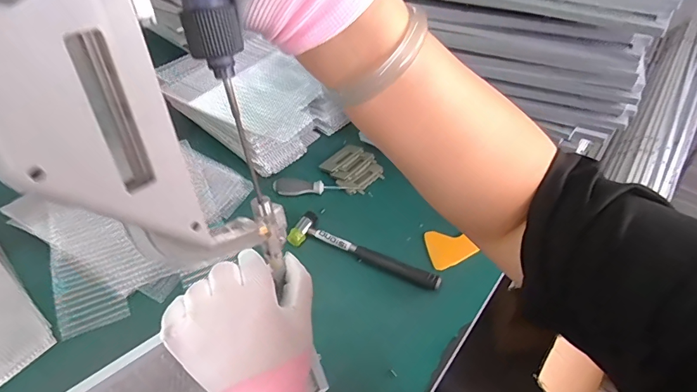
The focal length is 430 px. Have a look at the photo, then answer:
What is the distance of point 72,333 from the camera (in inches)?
22.86

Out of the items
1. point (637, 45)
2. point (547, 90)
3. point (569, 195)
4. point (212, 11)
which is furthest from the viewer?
point (547, 90)

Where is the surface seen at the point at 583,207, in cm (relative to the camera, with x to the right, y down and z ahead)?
(15.5, 0.8, 28.1)

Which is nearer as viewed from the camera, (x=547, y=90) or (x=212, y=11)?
(x=212, y=11)

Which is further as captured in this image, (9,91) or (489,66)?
(489,66)

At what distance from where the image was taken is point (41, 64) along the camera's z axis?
0.486ft

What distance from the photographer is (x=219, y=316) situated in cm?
31.2

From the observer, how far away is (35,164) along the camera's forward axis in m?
0.152

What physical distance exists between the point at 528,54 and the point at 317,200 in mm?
404

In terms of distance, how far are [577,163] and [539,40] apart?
244mm

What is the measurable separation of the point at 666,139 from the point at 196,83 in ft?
3.385

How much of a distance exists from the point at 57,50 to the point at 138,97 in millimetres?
32

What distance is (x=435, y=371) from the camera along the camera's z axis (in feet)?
1.764

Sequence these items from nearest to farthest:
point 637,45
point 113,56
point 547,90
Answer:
point 113,56 < point 637,45 < point 547,90

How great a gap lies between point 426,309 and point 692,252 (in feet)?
1.280

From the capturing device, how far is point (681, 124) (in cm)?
104.6

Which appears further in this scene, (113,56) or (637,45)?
(637,45)

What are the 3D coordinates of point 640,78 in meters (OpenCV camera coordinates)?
(0.332, -0.133, 0.484)

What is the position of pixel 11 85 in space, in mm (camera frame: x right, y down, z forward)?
(-113, -37, 143)

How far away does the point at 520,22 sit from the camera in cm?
47.7

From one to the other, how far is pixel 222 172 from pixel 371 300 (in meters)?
0.354

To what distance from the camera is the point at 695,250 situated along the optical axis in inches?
9.59

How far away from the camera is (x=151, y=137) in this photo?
184 mm
